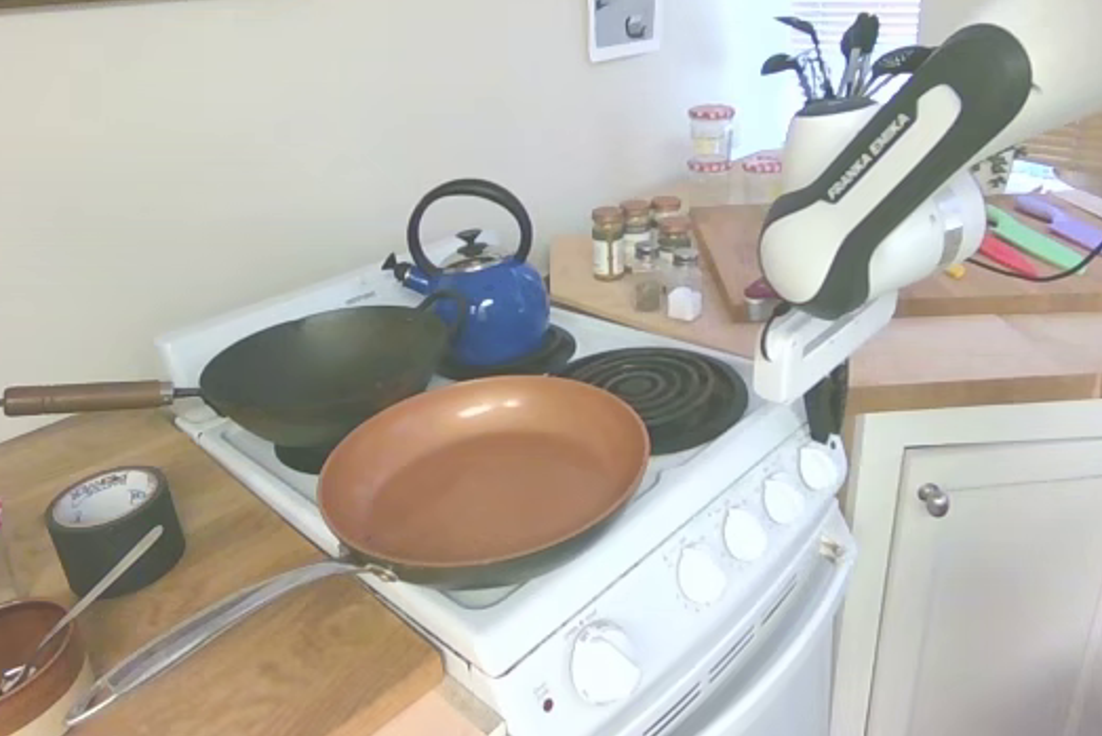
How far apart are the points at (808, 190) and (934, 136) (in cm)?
10.8
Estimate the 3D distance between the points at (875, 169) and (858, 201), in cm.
2.5
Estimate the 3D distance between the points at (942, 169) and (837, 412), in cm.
38.8
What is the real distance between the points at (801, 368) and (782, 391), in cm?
2.9
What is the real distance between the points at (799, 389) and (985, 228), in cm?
20.9
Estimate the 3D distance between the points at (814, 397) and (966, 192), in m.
0.27
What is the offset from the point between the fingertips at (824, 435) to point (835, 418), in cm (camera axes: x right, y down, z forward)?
0.4, -2.0, -1.8
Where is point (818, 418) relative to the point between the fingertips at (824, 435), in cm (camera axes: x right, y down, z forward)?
-1.3, -2.0, -2.1
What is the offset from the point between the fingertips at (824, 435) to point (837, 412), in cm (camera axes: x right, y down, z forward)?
0.6, -2.7, -2.1
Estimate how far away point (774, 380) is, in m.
0.73
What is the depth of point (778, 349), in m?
0.72
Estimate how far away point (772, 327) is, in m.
0.72
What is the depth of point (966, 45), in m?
0.47
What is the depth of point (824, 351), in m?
0.76
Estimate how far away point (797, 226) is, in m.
0.59
